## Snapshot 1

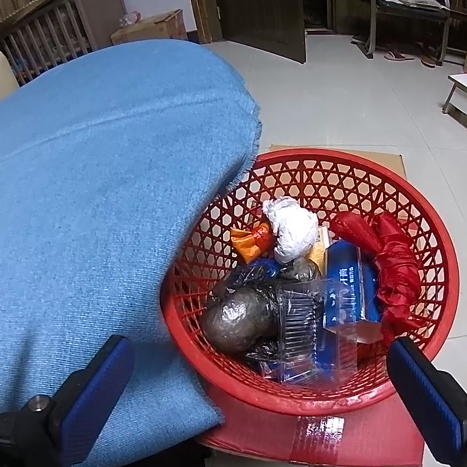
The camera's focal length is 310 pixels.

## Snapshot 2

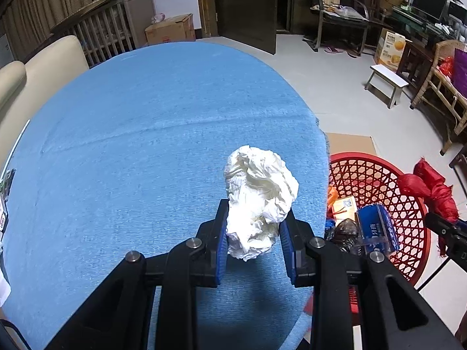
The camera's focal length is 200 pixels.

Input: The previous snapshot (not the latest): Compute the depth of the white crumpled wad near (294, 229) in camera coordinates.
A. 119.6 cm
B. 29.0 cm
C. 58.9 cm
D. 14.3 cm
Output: B
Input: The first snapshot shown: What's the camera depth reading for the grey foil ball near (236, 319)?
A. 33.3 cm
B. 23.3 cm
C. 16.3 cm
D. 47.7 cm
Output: B
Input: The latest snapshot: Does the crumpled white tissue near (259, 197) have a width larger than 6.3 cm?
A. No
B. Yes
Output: A
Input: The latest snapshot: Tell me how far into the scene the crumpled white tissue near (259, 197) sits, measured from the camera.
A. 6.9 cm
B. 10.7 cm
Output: B
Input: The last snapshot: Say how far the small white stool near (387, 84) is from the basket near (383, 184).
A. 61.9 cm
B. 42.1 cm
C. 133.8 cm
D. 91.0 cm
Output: C
